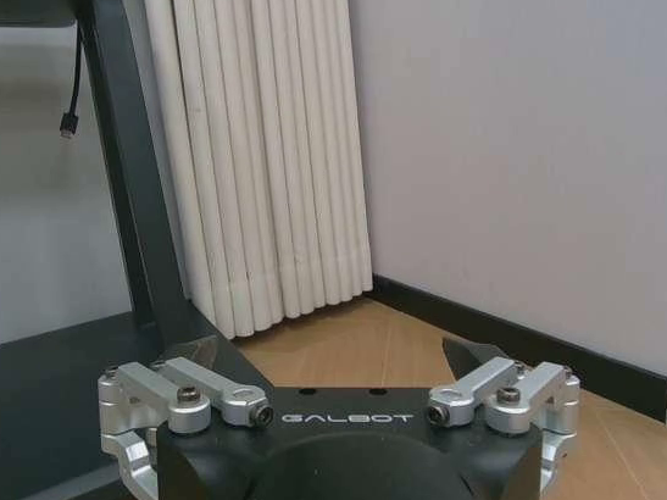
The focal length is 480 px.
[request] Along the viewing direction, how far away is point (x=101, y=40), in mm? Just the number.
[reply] 539
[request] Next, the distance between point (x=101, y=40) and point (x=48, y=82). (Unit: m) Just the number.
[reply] 0.274
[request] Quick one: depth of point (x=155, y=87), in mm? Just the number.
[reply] 739
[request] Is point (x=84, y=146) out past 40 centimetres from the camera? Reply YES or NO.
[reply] YES
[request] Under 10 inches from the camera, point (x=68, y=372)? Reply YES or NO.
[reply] NO
